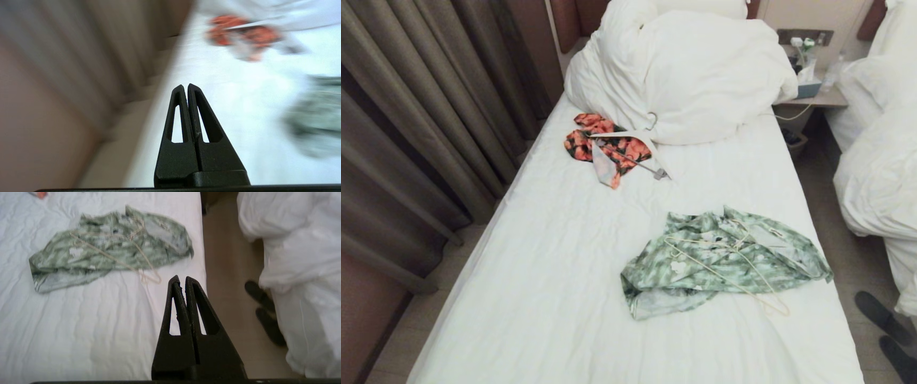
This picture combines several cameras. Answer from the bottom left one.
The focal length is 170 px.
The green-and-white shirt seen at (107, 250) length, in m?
0.579 meters.
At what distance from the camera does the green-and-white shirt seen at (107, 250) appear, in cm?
64.4 centimeters.
